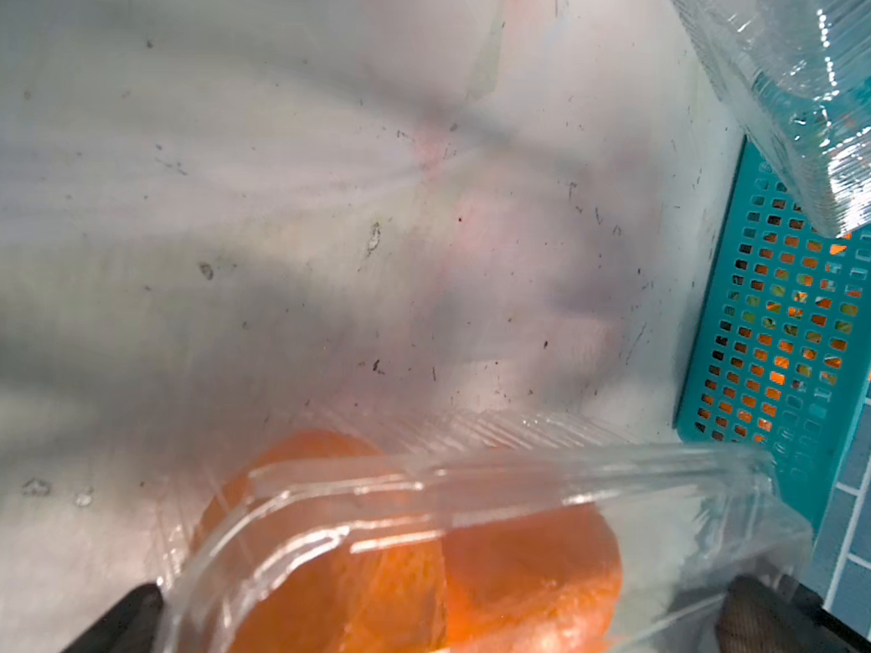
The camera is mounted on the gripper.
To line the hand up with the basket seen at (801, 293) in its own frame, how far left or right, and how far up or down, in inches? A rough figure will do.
Right 9 inches; down 4 inches

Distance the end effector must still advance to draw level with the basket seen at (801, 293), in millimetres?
About 259 millimetres

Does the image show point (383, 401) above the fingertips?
Yes

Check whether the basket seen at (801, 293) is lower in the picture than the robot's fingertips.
No

